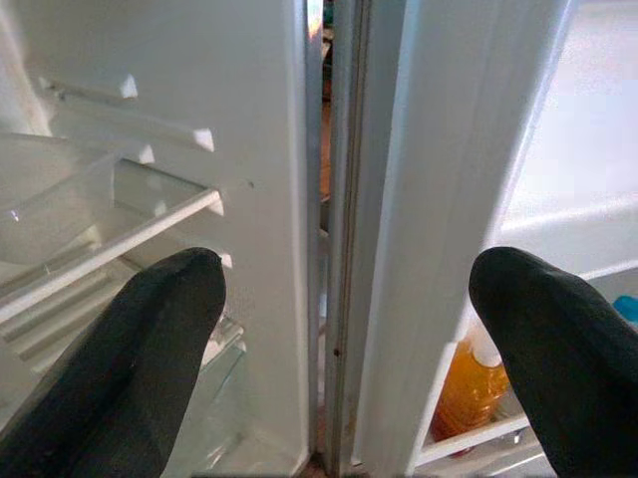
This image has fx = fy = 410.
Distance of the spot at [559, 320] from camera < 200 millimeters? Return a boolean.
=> true
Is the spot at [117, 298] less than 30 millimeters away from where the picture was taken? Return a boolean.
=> false
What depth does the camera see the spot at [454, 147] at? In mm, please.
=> 220 millimeters
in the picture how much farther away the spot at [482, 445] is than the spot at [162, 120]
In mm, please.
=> 157 millimeters
